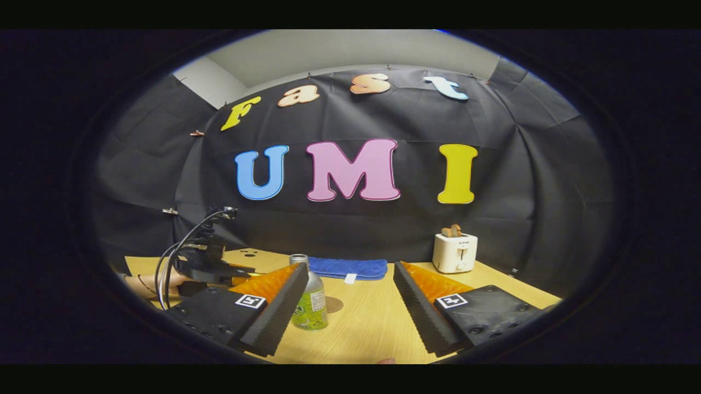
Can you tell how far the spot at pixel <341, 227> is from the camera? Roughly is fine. ~65 cm
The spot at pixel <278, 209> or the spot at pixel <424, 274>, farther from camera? the spot at pixel <278, 209>
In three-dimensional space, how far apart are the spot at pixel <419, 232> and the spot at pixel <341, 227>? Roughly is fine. ~31 cm
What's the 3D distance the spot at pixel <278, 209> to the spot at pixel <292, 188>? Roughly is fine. ~13 cm
